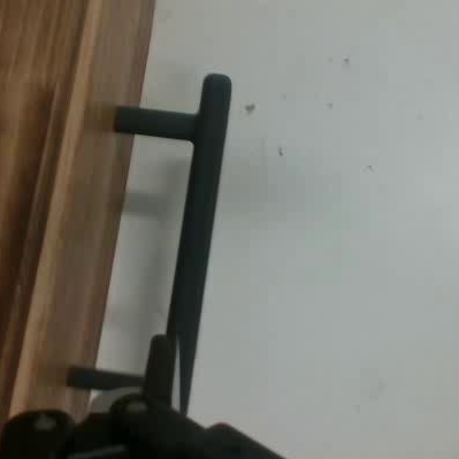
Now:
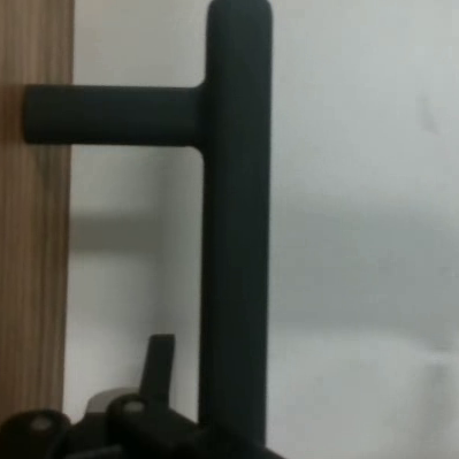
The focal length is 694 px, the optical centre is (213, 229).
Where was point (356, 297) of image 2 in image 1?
out of view
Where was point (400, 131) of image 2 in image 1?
out of view
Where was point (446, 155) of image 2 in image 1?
out of view
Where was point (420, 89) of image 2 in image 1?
out of view
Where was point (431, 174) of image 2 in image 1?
out of view
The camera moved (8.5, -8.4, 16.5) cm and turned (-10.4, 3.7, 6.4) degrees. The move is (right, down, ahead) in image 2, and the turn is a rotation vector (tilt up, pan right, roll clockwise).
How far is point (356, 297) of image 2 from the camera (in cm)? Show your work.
Match in image 1: out of view, so can't triangulate
Estimated depth: about 23.1 cm
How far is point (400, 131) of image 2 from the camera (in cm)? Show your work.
Match in image 1: out of view, so can't triangulate
Estimated depth: about 23.3 cm
